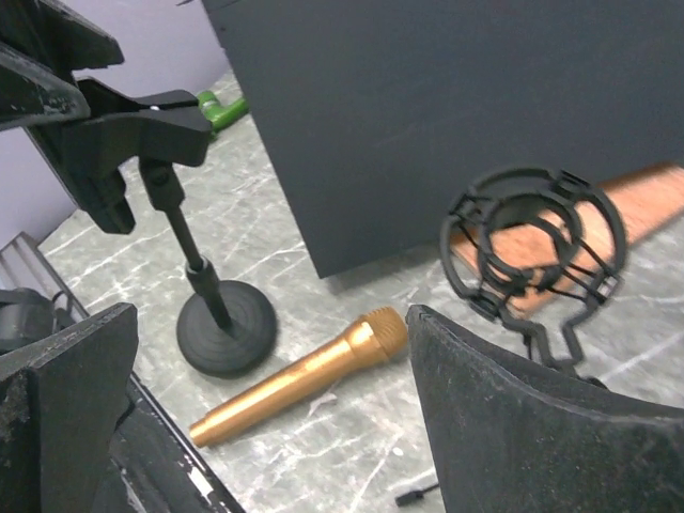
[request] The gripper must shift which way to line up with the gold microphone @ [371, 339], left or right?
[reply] right
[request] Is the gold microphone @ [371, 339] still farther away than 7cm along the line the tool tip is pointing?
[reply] yes
